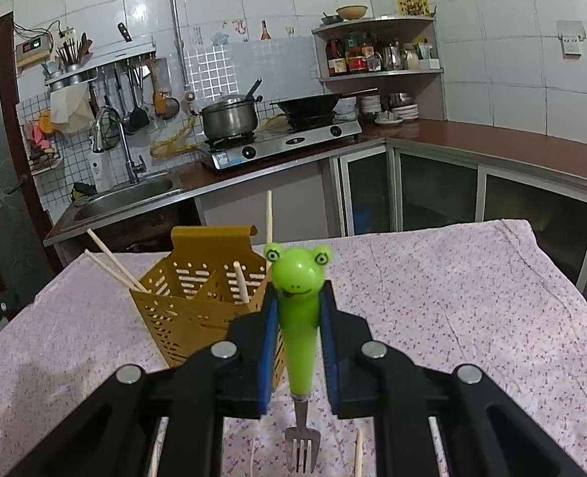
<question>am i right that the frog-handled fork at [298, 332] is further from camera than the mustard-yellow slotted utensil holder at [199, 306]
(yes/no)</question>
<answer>No.</answer>
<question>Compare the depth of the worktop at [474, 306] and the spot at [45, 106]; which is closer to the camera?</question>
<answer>The worktop at [474, 306].</answer>
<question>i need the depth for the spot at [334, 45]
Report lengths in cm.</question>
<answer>Approximately 159cm.</answer>
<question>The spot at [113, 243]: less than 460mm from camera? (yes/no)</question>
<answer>No.</answer>
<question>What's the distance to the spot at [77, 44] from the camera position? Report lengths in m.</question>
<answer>Approximately 1.04m.</answer>
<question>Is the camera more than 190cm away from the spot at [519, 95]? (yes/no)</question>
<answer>No.</answer>
